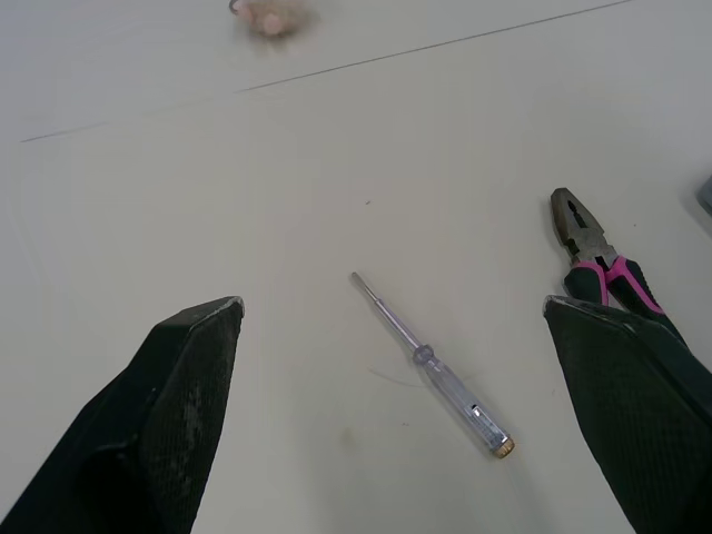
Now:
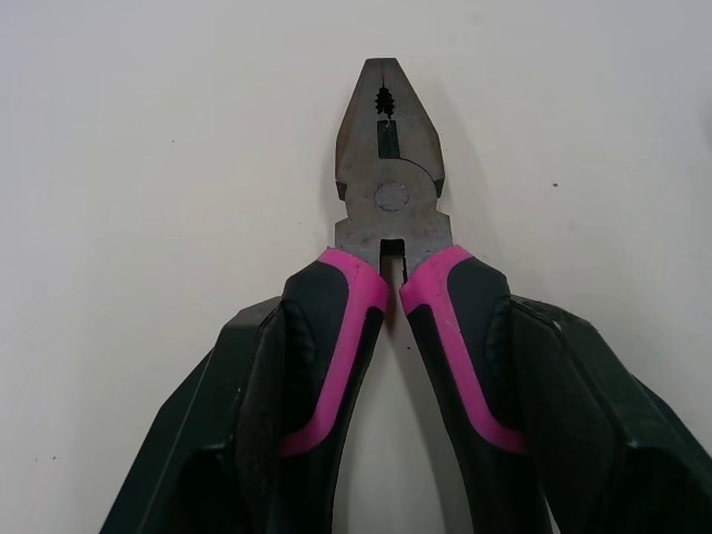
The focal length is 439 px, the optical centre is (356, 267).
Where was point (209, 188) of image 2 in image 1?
[492, 242]
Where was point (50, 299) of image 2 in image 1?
[451, 295]
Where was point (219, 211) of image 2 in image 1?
[502, 251]
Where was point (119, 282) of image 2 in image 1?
[476, 284]
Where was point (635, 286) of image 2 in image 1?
[662, 260]
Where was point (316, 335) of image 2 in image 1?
[583, 285]
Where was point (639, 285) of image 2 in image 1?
[663, 259]
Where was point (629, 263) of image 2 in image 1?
[657, 252]
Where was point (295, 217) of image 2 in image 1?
[537, 250]
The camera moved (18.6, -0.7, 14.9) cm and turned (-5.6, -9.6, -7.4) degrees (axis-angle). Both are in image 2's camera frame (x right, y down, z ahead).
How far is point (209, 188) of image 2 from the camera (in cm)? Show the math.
Same point in image 1: (492, 242)
Lens distortion: small
With the camera's turn undone = (492, 242) rotated by (5.6, 9.6, 7.4) degrees = (585, 220)
Shift in x = 585 - 209 = 376 px
Pixels from centre = 585 - 356 = 229 px
Depth = (focal length · move right - pixels from centre · move ahead) / shift = (439 · 18.6 - 229 · 14.9) / 376 = (8165.4 - 3412.1) / 376 = 4753.3 / 376 = 12.6 cm
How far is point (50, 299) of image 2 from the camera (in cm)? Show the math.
Same point in image 1: (451, 295)
Lens distortion: small
With the camera's turn undone = (451, 295) rotated by (5.6, 9.6, 7.4) degrees = (529, 270)
Shift in x = 529 - 50 = 479 px
Pixels from centre = 529 - 356 = 173 px
Depth = (focal length · move right - pixels from centre · move ahead) / shift = (439 · 18.6 - 173 · 14.9) / 479 = (8165.4 - 2577.7) / 479 = 5587.7 / 479 = 11.7 cm
